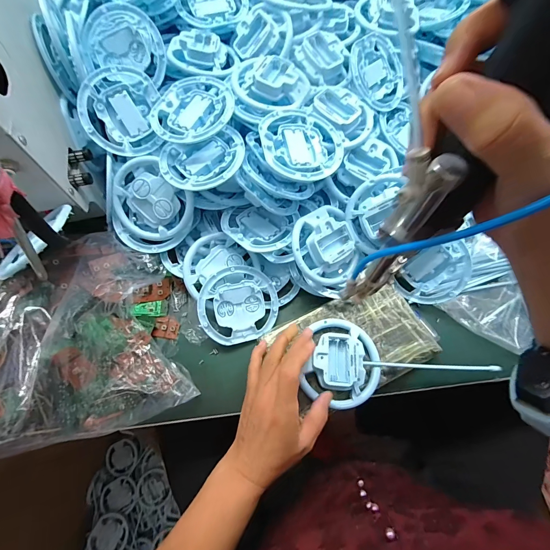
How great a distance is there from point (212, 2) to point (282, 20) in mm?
123

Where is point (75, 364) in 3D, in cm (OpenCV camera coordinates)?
(-24.5, 11.0, 36.7)

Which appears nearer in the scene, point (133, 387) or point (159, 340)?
point (133, 387)

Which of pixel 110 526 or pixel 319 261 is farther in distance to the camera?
pixel 110 526

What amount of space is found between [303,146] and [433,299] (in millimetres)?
271

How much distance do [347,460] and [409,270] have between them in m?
0.285

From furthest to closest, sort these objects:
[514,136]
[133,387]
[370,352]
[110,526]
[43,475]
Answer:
[110,526], [43,475], [370,352], [133,387], [514,136]

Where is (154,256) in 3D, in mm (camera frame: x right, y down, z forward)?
(-167, -26, 414)

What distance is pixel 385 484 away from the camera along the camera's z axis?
339mm

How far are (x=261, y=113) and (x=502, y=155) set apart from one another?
328 millimetres

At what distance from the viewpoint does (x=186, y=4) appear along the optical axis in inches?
17.11

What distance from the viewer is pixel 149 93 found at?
1.275 feet

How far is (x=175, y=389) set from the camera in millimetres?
363

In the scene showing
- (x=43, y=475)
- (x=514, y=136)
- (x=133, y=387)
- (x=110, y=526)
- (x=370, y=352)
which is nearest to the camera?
(x=514, y=136)

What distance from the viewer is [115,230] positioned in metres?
0.406

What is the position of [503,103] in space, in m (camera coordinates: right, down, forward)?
(0.082, -0.062, 0.107)

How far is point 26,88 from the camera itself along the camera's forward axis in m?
0.327

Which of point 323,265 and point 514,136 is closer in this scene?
point 514,136

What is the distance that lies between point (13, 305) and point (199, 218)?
0.781 feet

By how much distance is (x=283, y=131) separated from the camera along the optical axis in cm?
36.9

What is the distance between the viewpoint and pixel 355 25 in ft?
1.529

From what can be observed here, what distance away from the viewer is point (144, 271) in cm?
39.3

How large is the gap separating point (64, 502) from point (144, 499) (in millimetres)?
209
